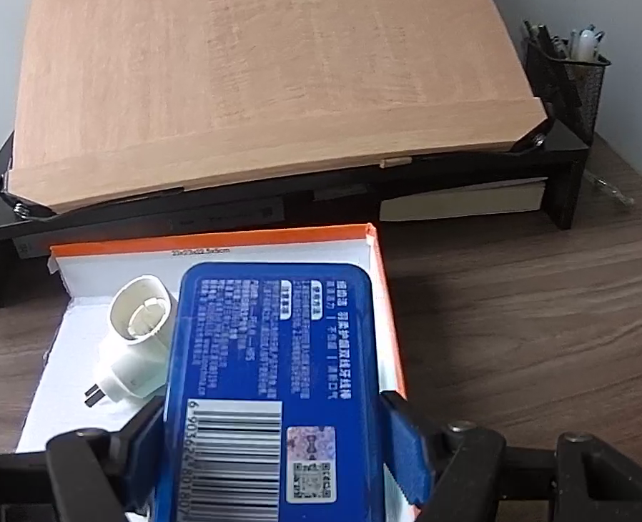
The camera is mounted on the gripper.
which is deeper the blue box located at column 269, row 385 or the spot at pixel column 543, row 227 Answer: the spot at pixel column 543, row 227
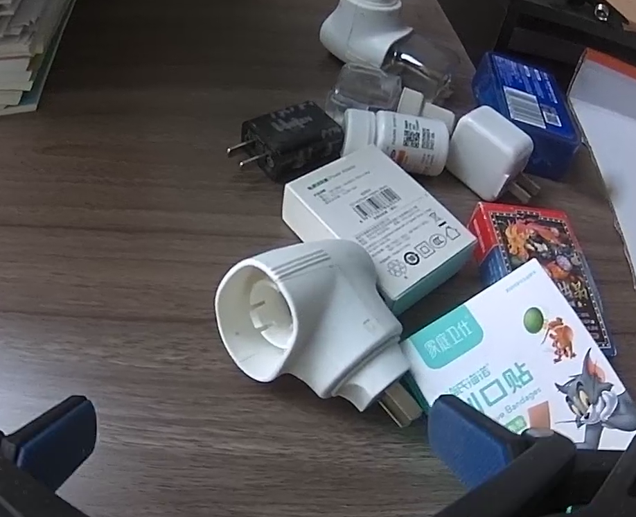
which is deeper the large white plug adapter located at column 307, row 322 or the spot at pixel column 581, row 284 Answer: the spot at pixel column 581, row 284
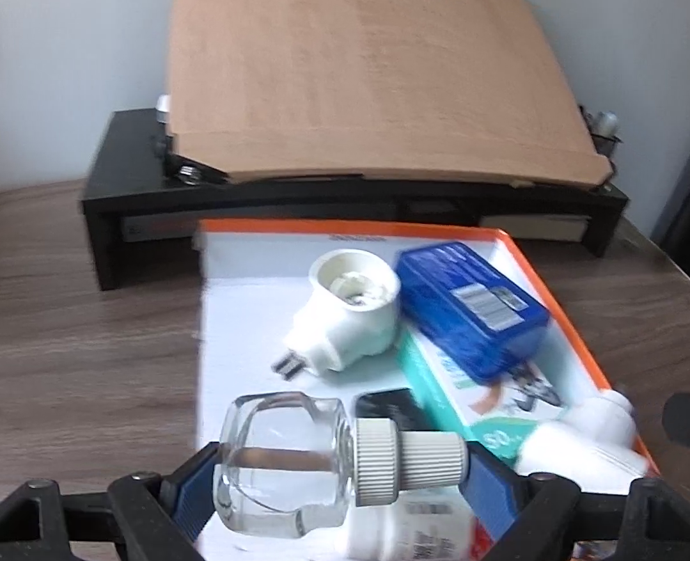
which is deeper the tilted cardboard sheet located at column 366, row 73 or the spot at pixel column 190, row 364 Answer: the tilted cardboard sheet located at column 366, row 73
